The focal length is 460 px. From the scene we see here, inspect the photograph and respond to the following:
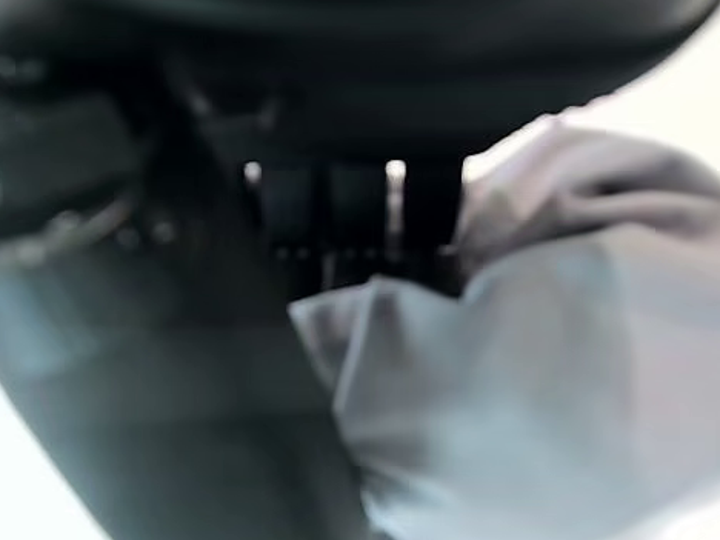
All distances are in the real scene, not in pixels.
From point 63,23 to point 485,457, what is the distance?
0.319ft

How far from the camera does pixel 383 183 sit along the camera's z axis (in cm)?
9.2

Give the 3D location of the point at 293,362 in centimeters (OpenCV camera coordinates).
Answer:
(-0.9, 1.3, 6.5)

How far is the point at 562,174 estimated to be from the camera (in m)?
0.12

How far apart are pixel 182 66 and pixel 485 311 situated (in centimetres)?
7.1

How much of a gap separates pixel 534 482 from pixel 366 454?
35mm

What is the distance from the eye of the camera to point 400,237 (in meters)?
0.10

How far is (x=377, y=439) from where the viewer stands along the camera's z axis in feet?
0.30

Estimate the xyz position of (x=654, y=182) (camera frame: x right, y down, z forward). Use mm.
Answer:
(75, -22, 118)

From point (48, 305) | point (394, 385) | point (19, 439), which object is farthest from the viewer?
point (19, 439)

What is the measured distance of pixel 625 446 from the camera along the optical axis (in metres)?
0.10

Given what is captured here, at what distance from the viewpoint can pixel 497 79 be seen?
0.204 feet

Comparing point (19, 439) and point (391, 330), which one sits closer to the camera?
point (391, 330)

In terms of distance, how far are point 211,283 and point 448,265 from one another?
6.0 centimetres

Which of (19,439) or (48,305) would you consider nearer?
(48,305)

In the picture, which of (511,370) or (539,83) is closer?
(539,83)

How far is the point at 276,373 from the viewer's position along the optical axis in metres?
0.06

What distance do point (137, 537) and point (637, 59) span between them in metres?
0.09

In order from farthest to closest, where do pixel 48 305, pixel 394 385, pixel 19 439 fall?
pixel 19 439, pixel 394 385, pixel 48 305

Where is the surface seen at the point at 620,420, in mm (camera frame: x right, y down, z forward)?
(54, 31, 98)

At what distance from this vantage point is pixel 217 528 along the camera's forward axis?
6.4 cm

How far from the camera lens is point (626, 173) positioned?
0.391 feet

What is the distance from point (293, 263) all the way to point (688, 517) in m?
0.10
